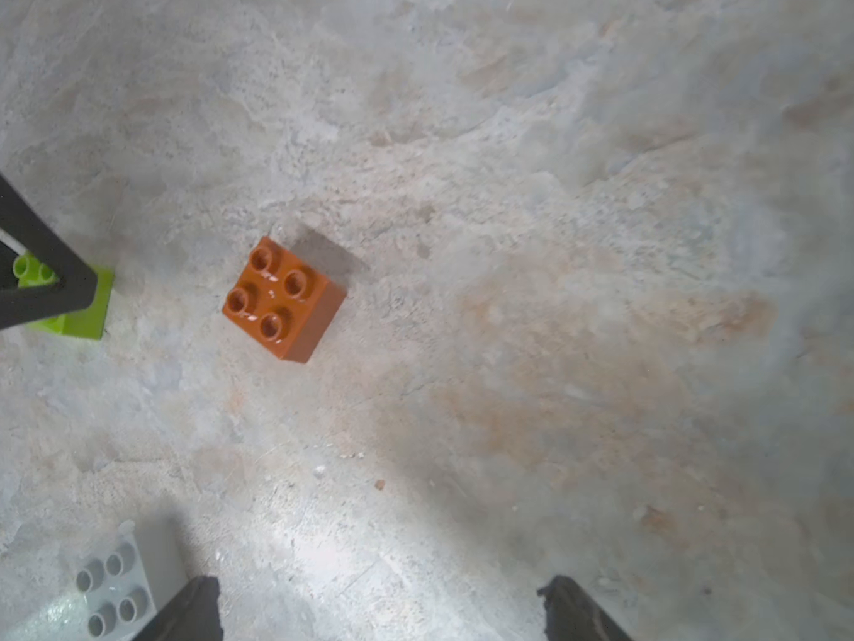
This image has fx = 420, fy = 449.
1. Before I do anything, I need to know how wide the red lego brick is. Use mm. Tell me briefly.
37 mm, roughly.
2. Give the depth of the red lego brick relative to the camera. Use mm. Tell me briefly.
About 153 mm.
